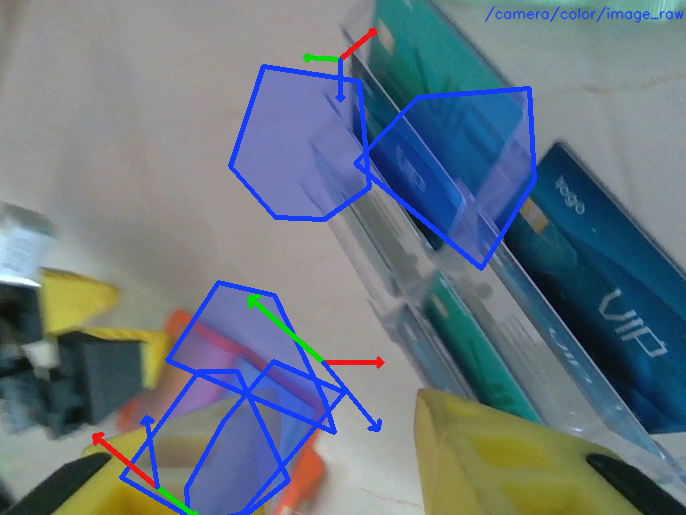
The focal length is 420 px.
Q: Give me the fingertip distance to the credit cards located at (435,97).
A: about 0.12 meters
